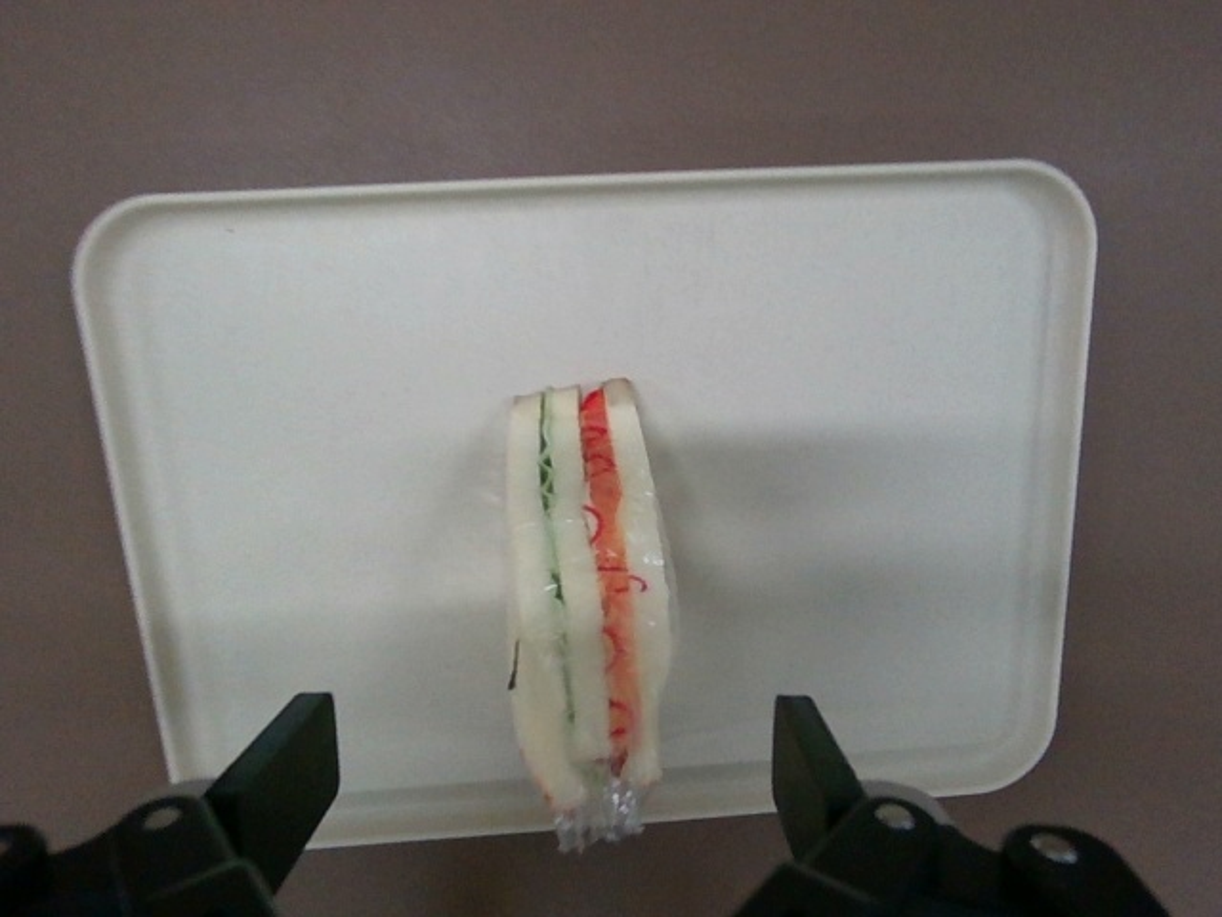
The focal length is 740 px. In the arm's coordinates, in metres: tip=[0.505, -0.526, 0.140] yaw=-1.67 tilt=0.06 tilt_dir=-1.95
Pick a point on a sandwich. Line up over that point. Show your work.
Sandwich: pixel (583, 612)
Where the gripper would land: (564, 599)
Gap right in the image ≈ 0.006 m
Gap up in the image ≈ -0.004 m
Image right, in the arm's axes = (cos(yaw), sin(yaw)) = (cos(-1.67), sin(-1.67)) = (-0.099, -0.995)
Image up, in the arm's axes = (-sin(yaw), cos(yaw)) = (0.995, -0.099)
Move = gap right × image right + gap up × image up = 0.006 × (-0.099, -0.995) + (-0.004) × (0.995, -0.099) = (-0.005, -0.006) m
New position = tip + move = (0.505, -0.526) + (-0.005, -0.006) = (0.500, -0.532) m
Length of the move = √((-0.005)² + (-0.006)²) = 0.008 m
Lined up before the move (within 0.02 m)? 0.008 < 0.02, so yes
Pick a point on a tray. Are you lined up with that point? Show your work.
Tray: pixel (289, 383)
Where the gripper would land: (564, 599)
Gap right in the image ≈ -0.103 m
Gap up in the image ≈ 0.063 m
Image right, in the arm's axes = (cos(yaw), sin(yaw)) = (cos(-1.67), sin(-1.67)) = (-0.099, -0.995)
Image up, in the arm's axes = (-sin(yaw), cos(yaw)) = (0.995, -0.099)
Move = gap right × image right + gap up × image up = -0.103 × (-0.099, -0.995) + 0.063 × (0.995, -0.099) = (0.073, 0.096) m
New position = tip + move = (0.505, -0.526) + (0.073, 0.096) = (0.578, -0.430) m
Length of the move = √(0.073² + 0.096²) = 0.121 m
Lined up (within 0.02 m)? 0.121 ≥ 0.02, so no
